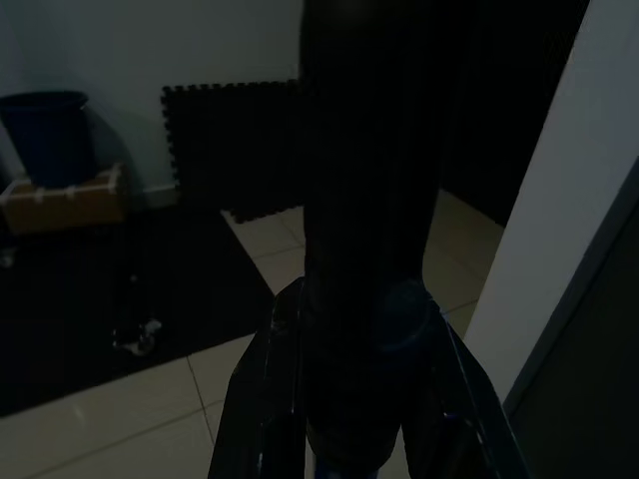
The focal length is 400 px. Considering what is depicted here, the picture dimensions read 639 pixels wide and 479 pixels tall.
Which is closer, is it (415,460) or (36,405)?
(415,460)

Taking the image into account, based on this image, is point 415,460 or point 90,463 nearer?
point 415,460

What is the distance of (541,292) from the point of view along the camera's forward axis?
0.697m

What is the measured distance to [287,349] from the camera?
0.072m

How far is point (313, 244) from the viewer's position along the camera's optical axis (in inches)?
2.46

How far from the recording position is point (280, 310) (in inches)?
3.19

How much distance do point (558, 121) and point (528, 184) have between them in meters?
0.113

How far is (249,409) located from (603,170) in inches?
26.69

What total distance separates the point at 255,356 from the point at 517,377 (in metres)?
0.856

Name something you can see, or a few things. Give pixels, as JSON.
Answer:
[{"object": "distant blue bin", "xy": [46, 136]}]

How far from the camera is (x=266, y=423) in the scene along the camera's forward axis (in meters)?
0.060

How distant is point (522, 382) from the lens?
2.638 ft

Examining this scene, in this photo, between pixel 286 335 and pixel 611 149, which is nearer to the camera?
pixel 286 335

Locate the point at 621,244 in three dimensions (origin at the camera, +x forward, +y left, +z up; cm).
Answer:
(62.0, -47.3, -0.5)

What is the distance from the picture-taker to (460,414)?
61 mm

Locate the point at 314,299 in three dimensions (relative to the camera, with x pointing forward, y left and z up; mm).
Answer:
(68, 1, -10)

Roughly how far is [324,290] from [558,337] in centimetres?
83.0

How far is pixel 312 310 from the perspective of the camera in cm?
6.9
